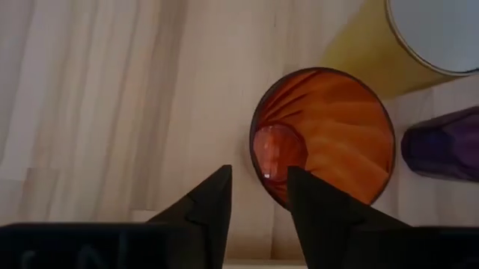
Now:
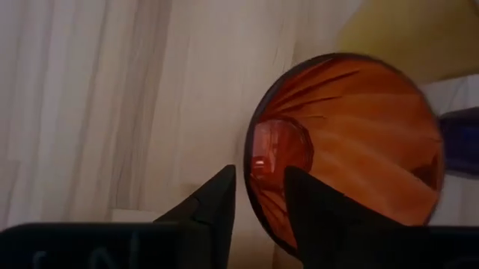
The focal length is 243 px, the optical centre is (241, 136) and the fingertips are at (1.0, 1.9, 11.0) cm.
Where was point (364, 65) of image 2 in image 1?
[335, 77]
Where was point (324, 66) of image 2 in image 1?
[306, 78]
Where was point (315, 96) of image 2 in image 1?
[301, 105]
